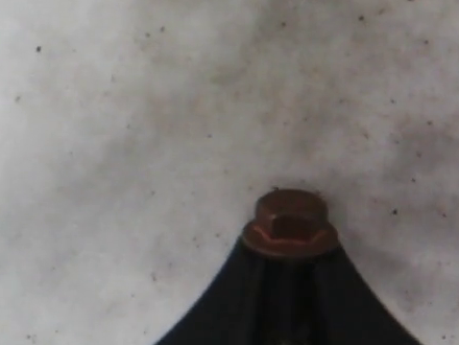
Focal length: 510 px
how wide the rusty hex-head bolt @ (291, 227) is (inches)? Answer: 0.7 inches
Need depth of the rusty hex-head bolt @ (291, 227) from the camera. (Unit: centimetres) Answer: 10.7 centimetres
